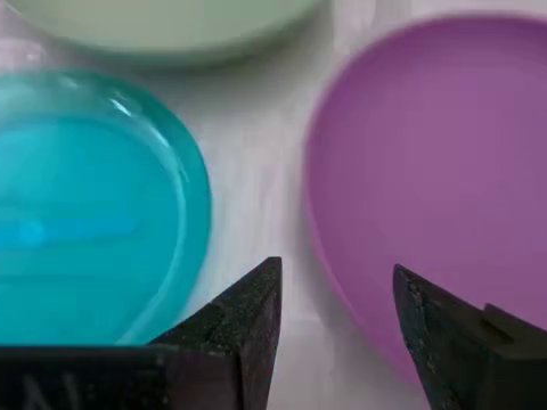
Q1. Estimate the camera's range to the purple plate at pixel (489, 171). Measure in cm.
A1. 17.0 centimetres

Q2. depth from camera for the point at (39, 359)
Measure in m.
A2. 0.038 metres

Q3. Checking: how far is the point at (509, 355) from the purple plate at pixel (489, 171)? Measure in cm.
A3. 14.0 centimetres

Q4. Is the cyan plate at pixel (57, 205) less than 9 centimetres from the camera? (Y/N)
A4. N

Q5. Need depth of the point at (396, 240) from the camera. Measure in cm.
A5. 15.7 centimetres

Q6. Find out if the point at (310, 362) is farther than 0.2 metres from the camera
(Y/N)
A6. N

